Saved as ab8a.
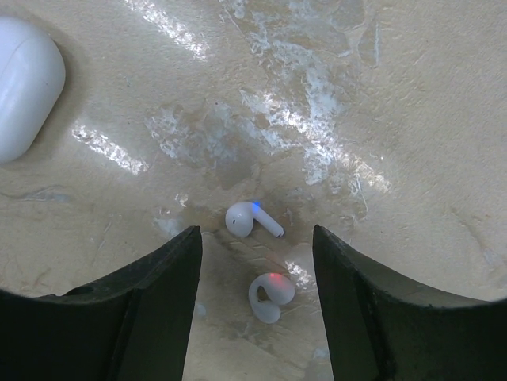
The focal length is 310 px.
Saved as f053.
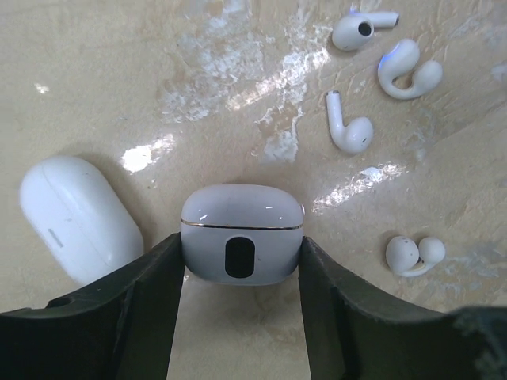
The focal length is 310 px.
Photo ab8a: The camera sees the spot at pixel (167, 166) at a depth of 6 inches.
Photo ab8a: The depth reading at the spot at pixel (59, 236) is 7 inches.
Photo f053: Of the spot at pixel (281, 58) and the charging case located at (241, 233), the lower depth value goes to the charging case located at (241, 233).
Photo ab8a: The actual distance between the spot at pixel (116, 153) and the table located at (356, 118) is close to 5 inches.
